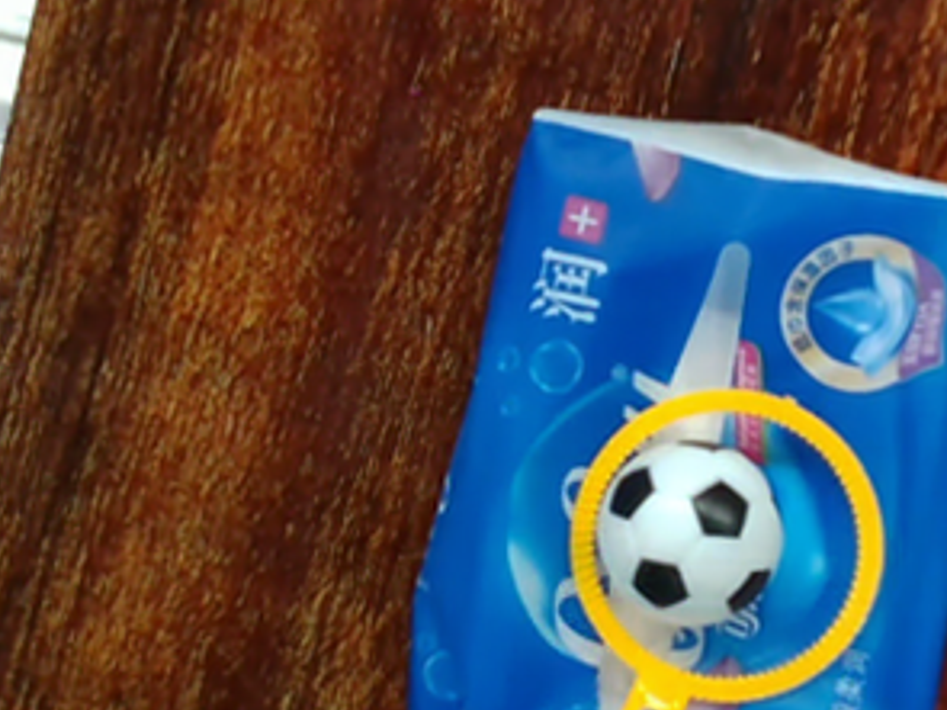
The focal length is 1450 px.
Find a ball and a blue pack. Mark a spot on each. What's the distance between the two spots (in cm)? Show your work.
Ball: at (691, 518), depth ≈ 26.2 cm
Blue pack: at (727, 261), depth ≈ 27.8 cm
Difference across the image ≈ 4.9 cm
Depth difference = 27.8 - 26.2 = 1.6 cm
Total distance = sqrt(difference across the image^2 + depth difference^2) = sqrt(4.9^2 + 1.6^2) = 5.2 cm
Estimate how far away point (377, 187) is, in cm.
32.5
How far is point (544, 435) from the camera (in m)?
0.275
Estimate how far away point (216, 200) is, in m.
0.328
